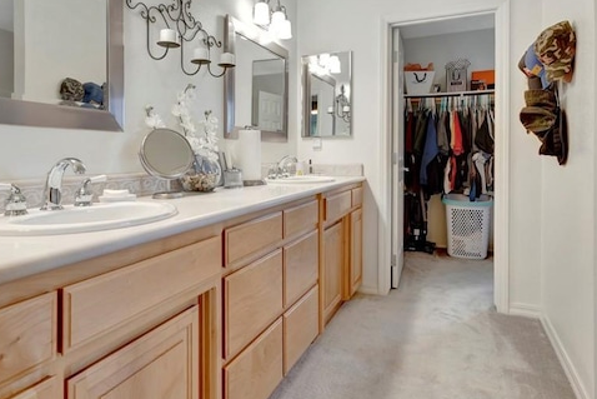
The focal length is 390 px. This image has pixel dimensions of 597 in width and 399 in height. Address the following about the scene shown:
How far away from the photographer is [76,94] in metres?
1.29

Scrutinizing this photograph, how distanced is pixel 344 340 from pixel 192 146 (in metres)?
1.32

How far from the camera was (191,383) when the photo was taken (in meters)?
1.07

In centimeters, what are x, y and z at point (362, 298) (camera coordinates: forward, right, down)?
(283, 46, 71)

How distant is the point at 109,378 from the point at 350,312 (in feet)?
6.40

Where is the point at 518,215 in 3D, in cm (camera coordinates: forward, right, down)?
(257, 142, 10)

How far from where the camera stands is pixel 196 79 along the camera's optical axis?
188 centimetres

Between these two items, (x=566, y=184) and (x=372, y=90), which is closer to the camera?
(x=566, y=184)

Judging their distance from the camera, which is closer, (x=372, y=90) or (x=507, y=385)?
(x=507, y=385)

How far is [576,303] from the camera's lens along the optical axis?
5.75 ft

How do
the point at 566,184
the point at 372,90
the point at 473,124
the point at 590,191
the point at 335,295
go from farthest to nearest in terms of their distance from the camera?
the point at 473,124 → the point at 372,90 → the point at 335,295 → the point at 566,184 → the point at 590,191

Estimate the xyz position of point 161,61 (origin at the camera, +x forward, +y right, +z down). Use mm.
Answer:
(1659, -604, -605)

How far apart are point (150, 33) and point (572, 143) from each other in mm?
1930

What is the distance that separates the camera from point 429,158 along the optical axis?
401cm

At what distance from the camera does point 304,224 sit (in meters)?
1.80

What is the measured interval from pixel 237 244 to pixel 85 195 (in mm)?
500

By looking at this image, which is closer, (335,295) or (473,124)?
(335,295)

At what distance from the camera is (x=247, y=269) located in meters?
1.31

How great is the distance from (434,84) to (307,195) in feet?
10.1

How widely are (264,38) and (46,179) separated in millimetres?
1782

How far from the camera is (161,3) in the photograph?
1.65 meters

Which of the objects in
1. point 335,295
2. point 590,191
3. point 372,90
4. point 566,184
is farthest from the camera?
point 372,90

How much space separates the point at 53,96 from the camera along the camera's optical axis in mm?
1213
